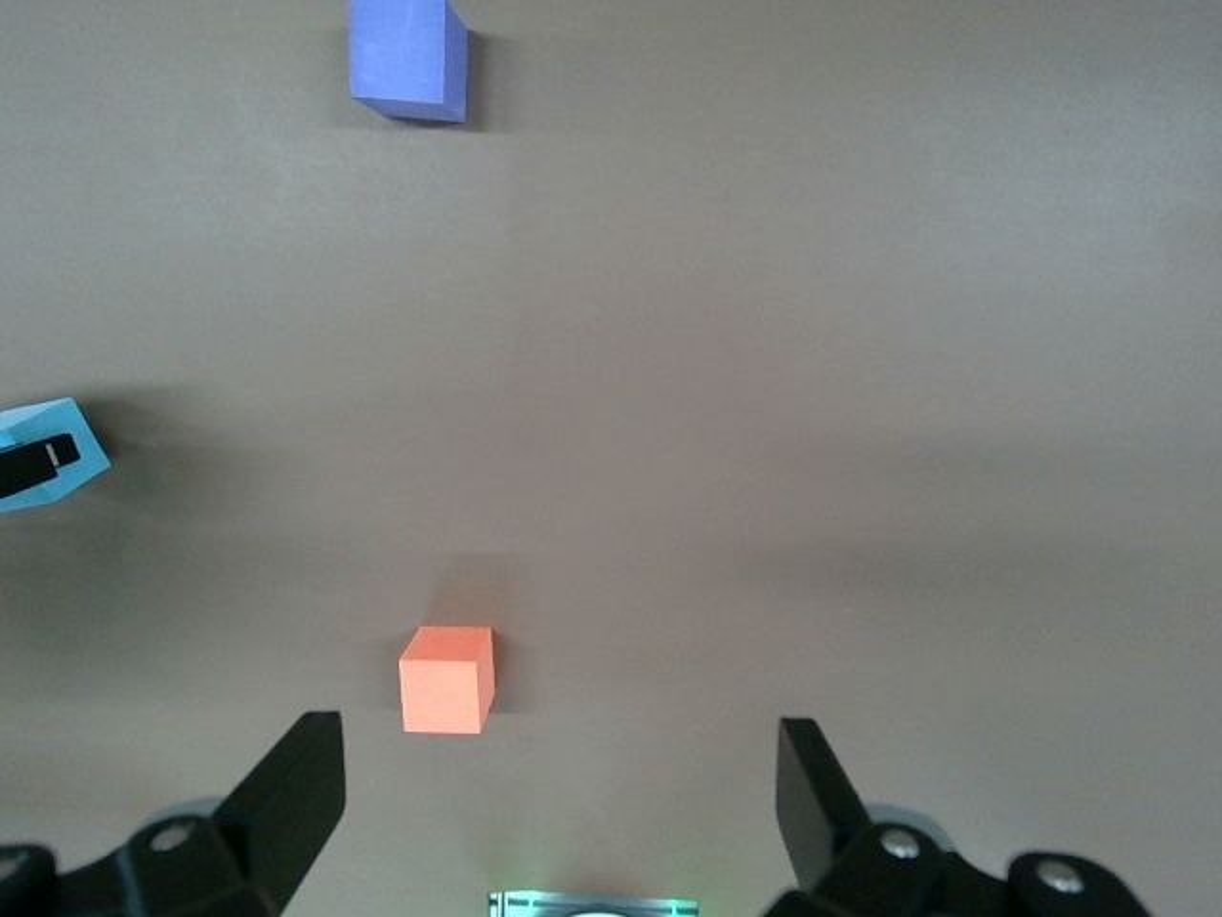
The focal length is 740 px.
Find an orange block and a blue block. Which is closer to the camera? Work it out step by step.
Orange block: at (447, 686), depth: about 56.3 cm
Blue block: at (405, 42), depth: about 45.4 cm
Compare the depths: 45.4 < 56.3
Closer to the camera: blue block
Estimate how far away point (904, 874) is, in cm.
9.8
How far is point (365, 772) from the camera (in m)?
0.656
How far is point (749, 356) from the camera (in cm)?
55.6
